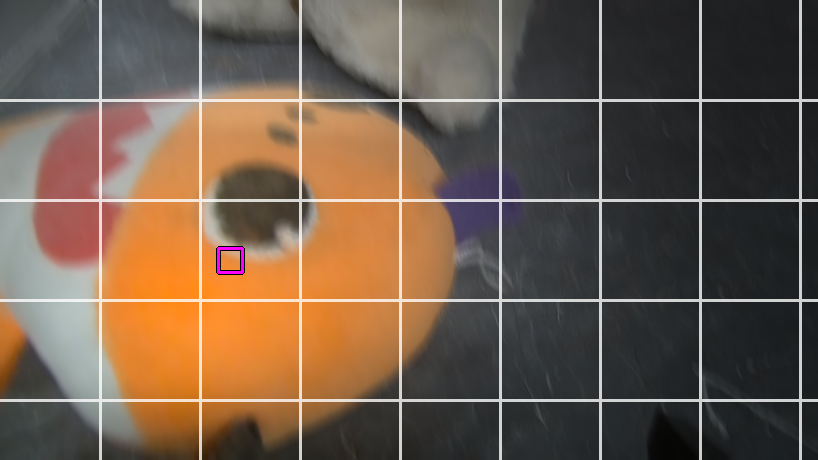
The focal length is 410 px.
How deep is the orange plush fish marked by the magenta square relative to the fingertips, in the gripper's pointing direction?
1.3 cm
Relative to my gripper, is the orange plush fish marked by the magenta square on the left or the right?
left
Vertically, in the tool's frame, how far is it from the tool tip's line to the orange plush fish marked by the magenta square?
4.0 cm up
